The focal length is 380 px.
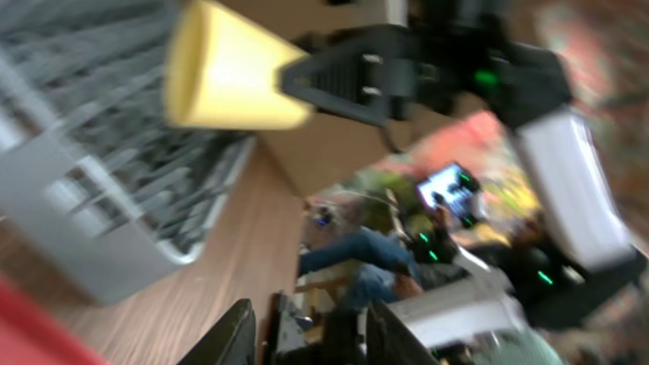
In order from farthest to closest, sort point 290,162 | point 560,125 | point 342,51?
point 290,162, point 560,125, point 342,51

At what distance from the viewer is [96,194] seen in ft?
1.011

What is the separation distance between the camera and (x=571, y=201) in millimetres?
367

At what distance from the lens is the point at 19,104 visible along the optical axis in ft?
0.941

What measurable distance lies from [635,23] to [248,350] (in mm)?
2885

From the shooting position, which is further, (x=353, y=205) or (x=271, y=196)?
(x=353, y=205)

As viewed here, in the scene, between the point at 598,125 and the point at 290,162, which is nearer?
the point at 290,162

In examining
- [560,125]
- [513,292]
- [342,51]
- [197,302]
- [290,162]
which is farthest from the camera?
[290,162]

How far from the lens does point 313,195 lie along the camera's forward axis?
40.81 inches

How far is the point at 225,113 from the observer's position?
229mm

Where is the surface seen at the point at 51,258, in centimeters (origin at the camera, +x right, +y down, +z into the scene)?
(-24.7, 6.9, 33.2)

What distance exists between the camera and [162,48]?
0.624 metres

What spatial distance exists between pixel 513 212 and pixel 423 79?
2476 millimetres

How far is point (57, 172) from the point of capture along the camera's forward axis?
29.3cm

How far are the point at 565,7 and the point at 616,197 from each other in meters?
1.283

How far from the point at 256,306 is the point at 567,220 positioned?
1.445ft

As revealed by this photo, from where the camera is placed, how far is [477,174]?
98.06 inches

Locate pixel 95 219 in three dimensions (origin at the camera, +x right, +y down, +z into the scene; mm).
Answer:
(-198, 32, 319)

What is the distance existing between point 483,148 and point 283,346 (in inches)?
87.77

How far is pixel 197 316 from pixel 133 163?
208 millimetres

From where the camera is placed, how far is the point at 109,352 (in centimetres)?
34.7

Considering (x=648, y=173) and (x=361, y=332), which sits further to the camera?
(x=648, y=173)

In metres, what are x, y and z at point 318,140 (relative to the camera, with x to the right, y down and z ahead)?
(-0.017, -0.107, 0.963)
